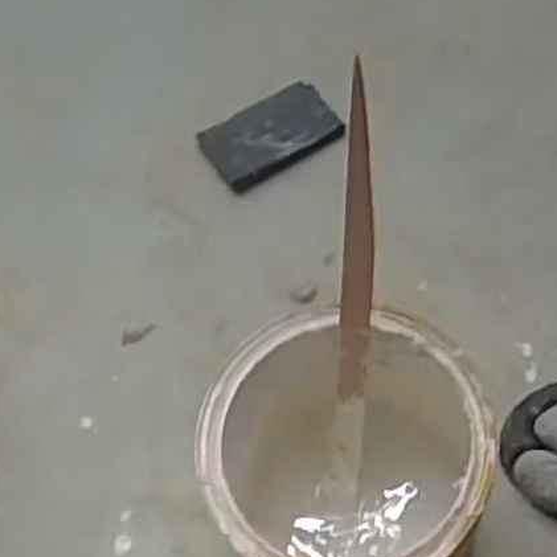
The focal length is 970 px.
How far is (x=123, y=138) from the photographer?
0.94 meters

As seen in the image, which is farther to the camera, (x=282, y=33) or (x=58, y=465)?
(x=282, y=33)

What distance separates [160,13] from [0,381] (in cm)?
36.6

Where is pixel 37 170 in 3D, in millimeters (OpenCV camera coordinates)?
(-210, -96, 876)

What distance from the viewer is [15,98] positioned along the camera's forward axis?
94.2 cm

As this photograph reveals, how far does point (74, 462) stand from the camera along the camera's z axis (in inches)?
29.10

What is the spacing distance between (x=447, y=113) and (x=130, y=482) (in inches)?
15.94

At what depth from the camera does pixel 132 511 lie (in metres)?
0.71

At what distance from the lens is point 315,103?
2.817ft

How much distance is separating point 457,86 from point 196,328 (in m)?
0.31

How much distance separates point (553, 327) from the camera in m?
0.74

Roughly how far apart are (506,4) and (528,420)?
1.230 feet

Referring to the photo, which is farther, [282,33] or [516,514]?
[282,33]

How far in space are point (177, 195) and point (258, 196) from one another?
0.07m

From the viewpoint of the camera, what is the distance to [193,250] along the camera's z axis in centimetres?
80.5

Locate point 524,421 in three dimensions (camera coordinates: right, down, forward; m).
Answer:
(0.185, 0.107, 0.712)

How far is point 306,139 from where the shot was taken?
0.83 meters

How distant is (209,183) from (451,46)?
249 millimetres

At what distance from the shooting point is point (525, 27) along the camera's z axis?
2.828 ft

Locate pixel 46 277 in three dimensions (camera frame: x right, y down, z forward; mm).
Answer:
(-188, -1, 812)
